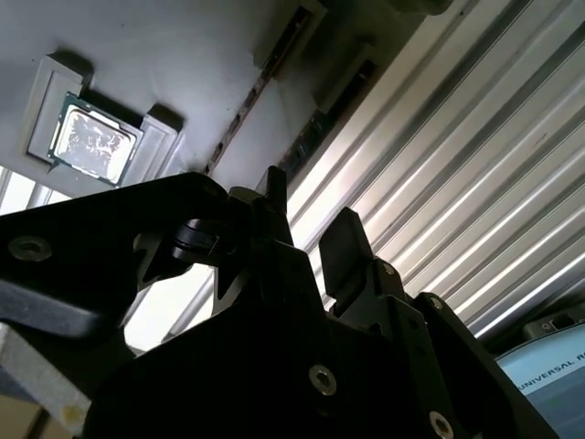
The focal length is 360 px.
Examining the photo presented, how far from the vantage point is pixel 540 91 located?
0.649 ft

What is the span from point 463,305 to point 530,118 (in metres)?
0.148

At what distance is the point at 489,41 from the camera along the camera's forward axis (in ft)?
0.599

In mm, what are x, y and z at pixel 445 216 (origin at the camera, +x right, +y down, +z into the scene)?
(101, -2, 237)

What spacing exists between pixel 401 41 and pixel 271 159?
88mm

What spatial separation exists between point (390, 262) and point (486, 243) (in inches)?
2.69

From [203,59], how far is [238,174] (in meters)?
0.061

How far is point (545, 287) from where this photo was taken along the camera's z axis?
28.0 cm

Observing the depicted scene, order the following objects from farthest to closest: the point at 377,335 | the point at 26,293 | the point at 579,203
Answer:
the point at 579,203 > the point at 377,335 > the point at 26,293

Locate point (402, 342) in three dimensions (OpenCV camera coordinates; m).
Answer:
(0.025, 0.027, 0.080)

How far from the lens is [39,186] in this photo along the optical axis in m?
0.203

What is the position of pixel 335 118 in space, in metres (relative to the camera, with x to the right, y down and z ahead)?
(0.020, -0.047, 0.169)

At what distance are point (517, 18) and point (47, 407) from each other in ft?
0.767

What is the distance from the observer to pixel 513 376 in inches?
10.82

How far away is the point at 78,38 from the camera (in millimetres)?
161

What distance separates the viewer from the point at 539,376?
0.276 meters

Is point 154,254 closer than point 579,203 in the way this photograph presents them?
Yes

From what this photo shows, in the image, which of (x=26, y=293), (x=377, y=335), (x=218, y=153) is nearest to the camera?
(x=26, y=293)

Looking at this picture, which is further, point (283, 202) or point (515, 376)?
point (515, 376)

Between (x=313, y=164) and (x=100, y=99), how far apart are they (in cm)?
11.3

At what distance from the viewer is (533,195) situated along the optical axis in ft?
0.767

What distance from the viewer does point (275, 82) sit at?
0.584 feet

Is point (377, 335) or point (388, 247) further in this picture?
point (388, 247)
